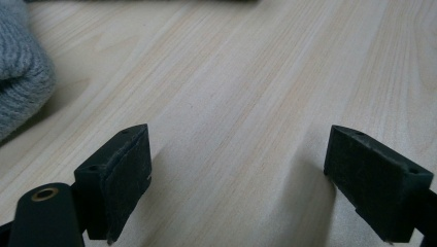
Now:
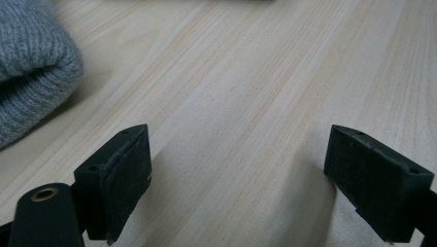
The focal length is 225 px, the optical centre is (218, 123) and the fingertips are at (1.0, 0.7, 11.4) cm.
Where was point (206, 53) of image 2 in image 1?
[187, 58]
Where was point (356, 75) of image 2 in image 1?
[337, 79]
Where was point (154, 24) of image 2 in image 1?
[133, 29]
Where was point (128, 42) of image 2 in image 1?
[106, 49]
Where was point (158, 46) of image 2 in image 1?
[137, 53]
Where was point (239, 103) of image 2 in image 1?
[218, 110]
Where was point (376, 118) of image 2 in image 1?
[357, 123]
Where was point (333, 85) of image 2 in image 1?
[314, 90]
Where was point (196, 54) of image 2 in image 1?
[176, 59]
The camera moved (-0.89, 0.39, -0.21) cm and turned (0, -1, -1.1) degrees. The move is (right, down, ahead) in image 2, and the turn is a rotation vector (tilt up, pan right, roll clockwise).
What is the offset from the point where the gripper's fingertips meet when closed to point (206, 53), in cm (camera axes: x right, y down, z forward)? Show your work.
Match in image 1: (187, 58)
Lens distortion: small
Without the rotation = (187, 58) rotated by (0, 1, 1.1) degrees = (192, 58)
Shift in x = 192 - 206 = -14 px
Pixels from centre = 192 - 218 = -26 px
Depth = (focal length × move right - pixels from centre × move ahead) / shift = (225 × (-0.89) - (-26) × (-0.21)) / (-14) = (-200.25 - 5.46) / (-14) = -205.71 / (-14) = 14.7 cm
Right of the camera = (x - centre x) × depth / focal length = (206 - 218) × 14.7 / 225 = -0.8 cm
Down from the camera = (y - centre y) × depth / focal length = (53 - 123) × 14.7 / 225 = -4.6 cm
From the fingertips = (right, down, depth) - fingertips = (-0.8, -4.6, 14.7) - (1.0, 0.7, 11.4) = (-1.8, -5.3, 3.3) cm
Is that point where the fingertips would close? no
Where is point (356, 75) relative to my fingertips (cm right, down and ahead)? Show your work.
Match in image 1: (337, 79)
Lens distortion: small
Without the rotation = (337, 79) rotated by (0, 1, 1.1) degrees = (343, 81)
Shift in x = 343 - 356 = -13 px
Pixels from centre = 343 - 218 = 125 px
Depth = (focal length × move right - pixels from centre × move ahead) / shift = (225 × (-0.89) - 125 × (-0.21)) / (-13) = (-200.25 - (-26.25)) / (-13) = -174 / (-13) = 13.4 cm
Right of the camera = (x - centre x) × depth / focal length = (356 - 218) × 13.4 / 225 = 8.2 cm
Down from the camera = (y - centre y) × depth / focal length = (75 - 123) × 13.4 / 225 = -2.9 cm
From the fingertips = (right, down, depth) - fingertips = (8.2, -2.9, 13.4) - (1.0, 0.7, 11.4) = (7.2, -3.6, 2.0) cm
Is that point where the fingertips would close? no
